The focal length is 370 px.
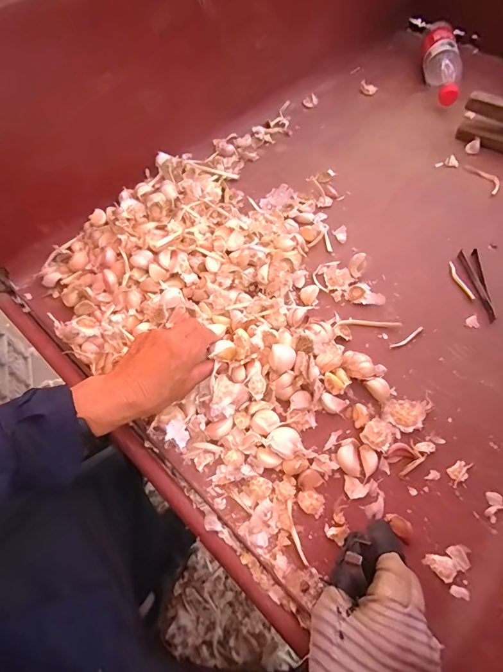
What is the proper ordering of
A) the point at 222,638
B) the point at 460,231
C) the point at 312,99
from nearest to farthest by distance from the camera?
the point at 460,231
the point at 222,638
the point at 312,99

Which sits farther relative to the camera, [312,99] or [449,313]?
[312,99]

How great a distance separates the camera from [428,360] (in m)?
0.422

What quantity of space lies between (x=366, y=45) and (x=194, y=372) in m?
0.866

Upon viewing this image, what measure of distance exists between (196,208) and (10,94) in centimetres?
23.3

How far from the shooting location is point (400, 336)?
439 mm

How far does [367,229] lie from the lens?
53.6 centimetres

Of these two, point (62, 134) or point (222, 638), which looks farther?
point (222, 638)

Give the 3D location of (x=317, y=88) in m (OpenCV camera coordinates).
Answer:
(0.132, -0.490, 0.738)

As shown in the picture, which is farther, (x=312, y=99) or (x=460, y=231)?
(x=312, y=99)

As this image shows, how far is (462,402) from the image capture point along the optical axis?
394mm

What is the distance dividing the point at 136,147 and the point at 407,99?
0.561 metres

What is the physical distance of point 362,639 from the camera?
0.240m

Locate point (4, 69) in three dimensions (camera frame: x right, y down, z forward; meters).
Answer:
(-0.254, -0.274, 0.382)

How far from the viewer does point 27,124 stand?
17.03 inches

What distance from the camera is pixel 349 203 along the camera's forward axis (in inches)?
22.68

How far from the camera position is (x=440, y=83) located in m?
0.725

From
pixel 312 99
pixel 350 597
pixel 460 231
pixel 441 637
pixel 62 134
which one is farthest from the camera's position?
pixel 312 99

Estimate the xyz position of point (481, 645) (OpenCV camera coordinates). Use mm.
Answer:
(164, 221, 266)

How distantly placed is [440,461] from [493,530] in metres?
0.067

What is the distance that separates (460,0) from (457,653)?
3.862 ft

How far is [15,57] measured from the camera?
0.383 m

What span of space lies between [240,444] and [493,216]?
492mm
